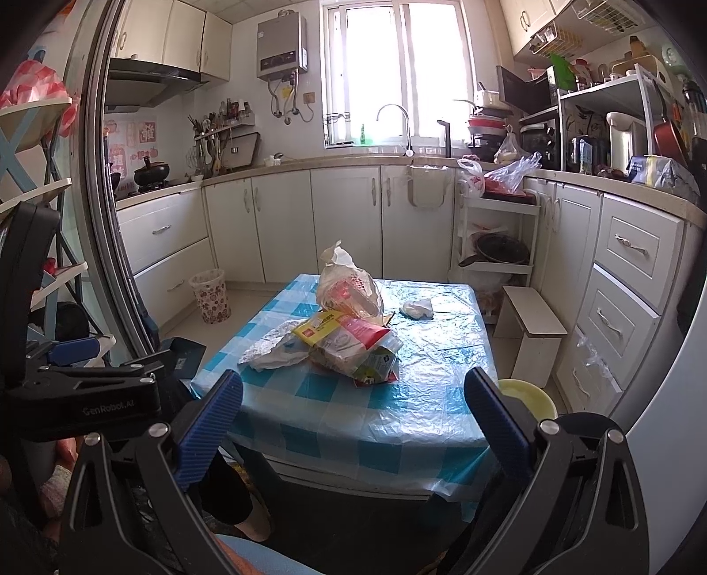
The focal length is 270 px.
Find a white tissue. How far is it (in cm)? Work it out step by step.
Pixel: (418, 308)
Opposite edges: (400, 311), (432, 308)
Span in pixels = √((432 − 400)² + (311 − 308)²) = 32 px
Real span ≈ 7.1 cm
Distance = focal length × real span ÷ span in pixels = 270 × 7.1 ÷ 32 = 59.9 cm
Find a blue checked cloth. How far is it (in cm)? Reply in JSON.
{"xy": [397, 424], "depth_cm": 32.2}
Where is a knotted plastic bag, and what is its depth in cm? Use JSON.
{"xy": [348, 288], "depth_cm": 46.2}
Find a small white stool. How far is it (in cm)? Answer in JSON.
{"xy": [533, 327], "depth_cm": 76.8}
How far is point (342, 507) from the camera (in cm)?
55.0
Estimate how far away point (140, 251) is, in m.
1.038
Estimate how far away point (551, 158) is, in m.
0.959
